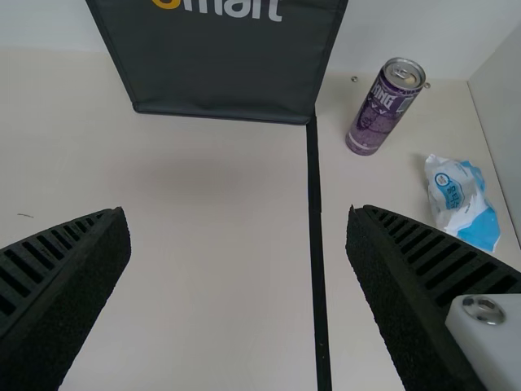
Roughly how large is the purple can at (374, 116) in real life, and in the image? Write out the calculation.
Actual size ≈ 15.2 cm
Edge pixels: (351, 149), (413, 62)
Size in pixels = sqrt((413 - 351)^2 + (149 - 62)^2) = 107 px
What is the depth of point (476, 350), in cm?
5.6
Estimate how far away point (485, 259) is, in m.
0.08
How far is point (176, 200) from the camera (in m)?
0.47
